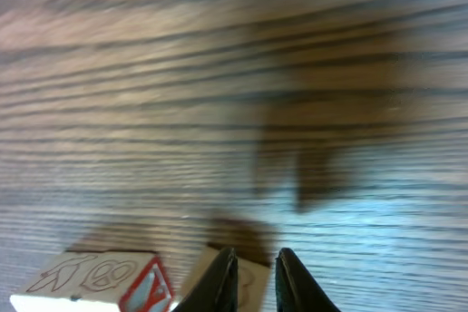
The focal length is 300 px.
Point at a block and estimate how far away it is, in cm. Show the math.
Pixel: (107, 285)
Edges: (24, 286), (170, 286)
Size in pixels = 170 - 24 = 146 px
Physical size ≈ 6.5 cm
Distance from the camera = focal length * physical size / size in pixels = 300 * 6.5 / 146 = 13.4 cm
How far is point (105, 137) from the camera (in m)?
0.118
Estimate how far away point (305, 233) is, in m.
0.112
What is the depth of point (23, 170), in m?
0.139
